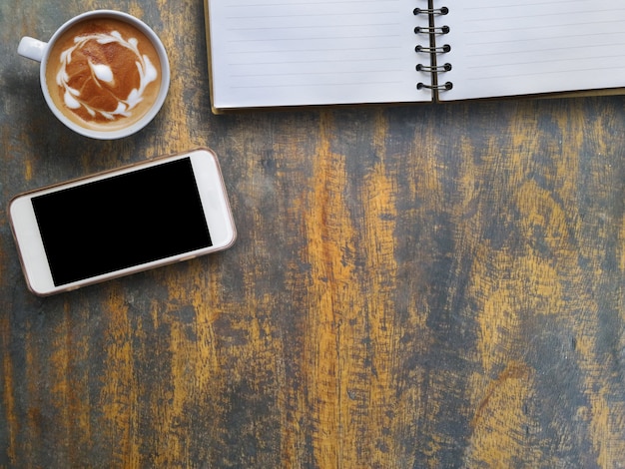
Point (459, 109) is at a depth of 69 centimetres.
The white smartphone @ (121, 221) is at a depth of 67 centimetres.
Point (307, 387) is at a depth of 69 centimetres.
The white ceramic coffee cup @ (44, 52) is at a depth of 64 centimetres.
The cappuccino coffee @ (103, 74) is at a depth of 65 centimetres.
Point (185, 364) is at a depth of 69 centimetres.
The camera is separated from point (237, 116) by 69 centimetres.
